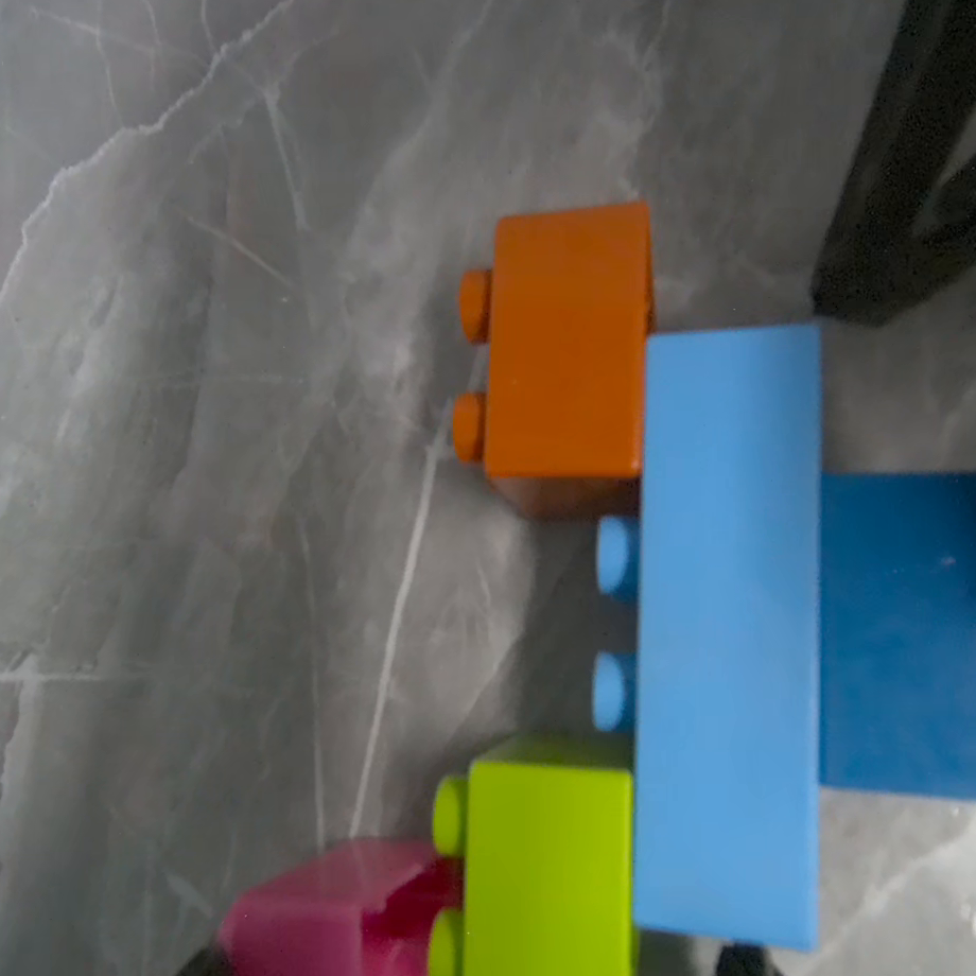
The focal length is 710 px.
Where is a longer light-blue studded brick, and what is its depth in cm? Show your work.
Location: (727, 856)
Edge pixels: (639, 634), (819, 637)
Size in pixels = √((819 − 639)² + (637 − 634)²) = 180 px
Physical size ≈ 1.8 cm
Depth = focal length × physical size ÷ size in pixels = 710 × 1.8 ÷ 180 = 7.1 cm
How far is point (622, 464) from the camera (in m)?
0.081
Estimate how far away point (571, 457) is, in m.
0.083
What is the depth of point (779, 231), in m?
0.111
